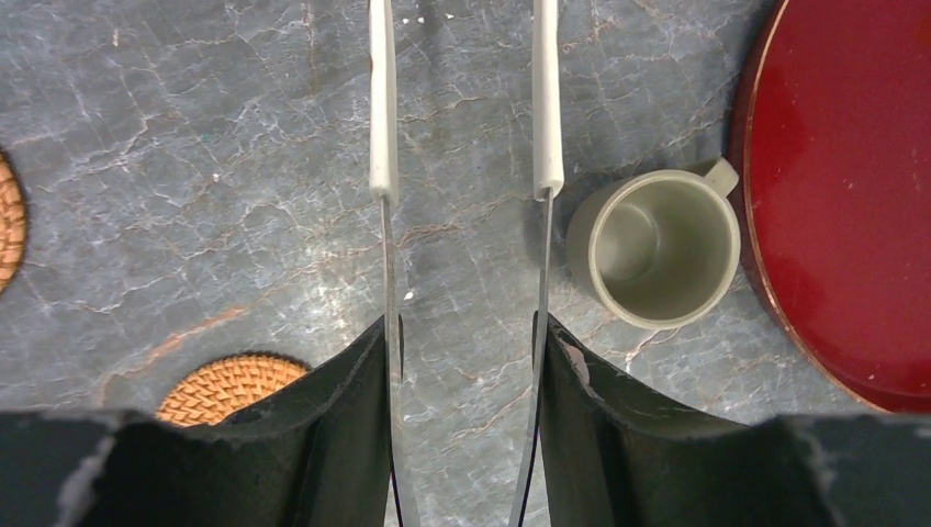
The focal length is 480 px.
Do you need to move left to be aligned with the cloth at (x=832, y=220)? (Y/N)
I can't spot any cloth.
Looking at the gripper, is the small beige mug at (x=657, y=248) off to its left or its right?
Right
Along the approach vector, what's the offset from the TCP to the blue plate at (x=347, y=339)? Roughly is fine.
I can't tell, because I don't see any blue plate.
